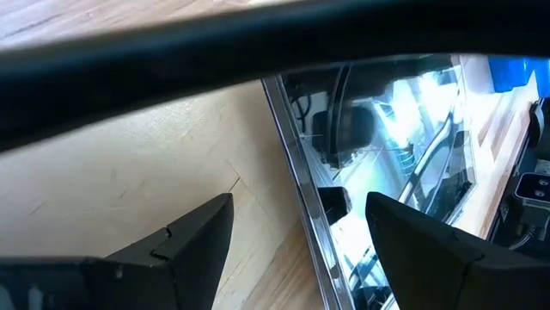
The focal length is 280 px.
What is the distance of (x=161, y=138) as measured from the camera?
0.317ft

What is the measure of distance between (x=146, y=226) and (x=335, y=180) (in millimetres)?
90

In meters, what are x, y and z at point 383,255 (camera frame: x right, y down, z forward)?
(0.036, 0.033, 0.093)

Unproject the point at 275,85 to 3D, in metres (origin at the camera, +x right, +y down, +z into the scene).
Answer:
(-0.001, -0.030, 0.117)

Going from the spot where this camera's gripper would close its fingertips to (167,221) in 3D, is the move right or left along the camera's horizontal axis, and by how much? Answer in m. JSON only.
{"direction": "left", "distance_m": 0.050}

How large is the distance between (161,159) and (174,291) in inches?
1.98

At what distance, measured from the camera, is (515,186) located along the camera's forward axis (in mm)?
330

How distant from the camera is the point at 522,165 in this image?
0.374 meters

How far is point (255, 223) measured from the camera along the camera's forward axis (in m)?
0.123

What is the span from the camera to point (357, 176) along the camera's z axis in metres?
0.156

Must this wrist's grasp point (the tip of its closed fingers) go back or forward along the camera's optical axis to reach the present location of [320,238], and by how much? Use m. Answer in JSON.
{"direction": "forward", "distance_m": 0.031}

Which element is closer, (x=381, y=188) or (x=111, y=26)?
(x=111, y=26)

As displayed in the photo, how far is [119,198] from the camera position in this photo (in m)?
0.090

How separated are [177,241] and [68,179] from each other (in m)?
0.042

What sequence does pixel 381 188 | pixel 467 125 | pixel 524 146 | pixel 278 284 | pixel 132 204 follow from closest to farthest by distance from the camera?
1. pixel 132 204
2. pixel 278 284
3. pixel 381 188
4. pixel 467 125
5. pixel 524 146

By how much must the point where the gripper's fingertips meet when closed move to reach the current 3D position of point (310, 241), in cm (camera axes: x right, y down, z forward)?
(0.7, 2.4, 3.2)

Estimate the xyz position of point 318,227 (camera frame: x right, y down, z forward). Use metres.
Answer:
(0.020, 0.035, 0.138)

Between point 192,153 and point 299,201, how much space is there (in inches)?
2.29

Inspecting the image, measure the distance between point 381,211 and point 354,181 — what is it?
0.063 meters

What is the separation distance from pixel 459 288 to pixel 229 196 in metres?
0.073

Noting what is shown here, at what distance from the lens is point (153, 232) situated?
0.317ft

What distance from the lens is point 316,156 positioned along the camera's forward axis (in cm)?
13.4

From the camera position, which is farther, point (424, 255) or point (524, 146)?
point (524, 146)

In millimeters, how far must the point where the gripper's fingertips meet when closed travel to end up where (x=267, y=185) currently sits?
23

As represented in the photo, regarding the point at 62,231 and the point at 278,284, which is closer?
the point at 62,231

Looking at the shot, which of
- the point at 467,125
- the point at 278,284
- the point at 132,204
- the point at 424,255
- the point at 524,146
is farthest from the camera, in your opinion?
the point at 524,146

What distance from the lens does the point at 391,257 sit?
8.8 centimetres
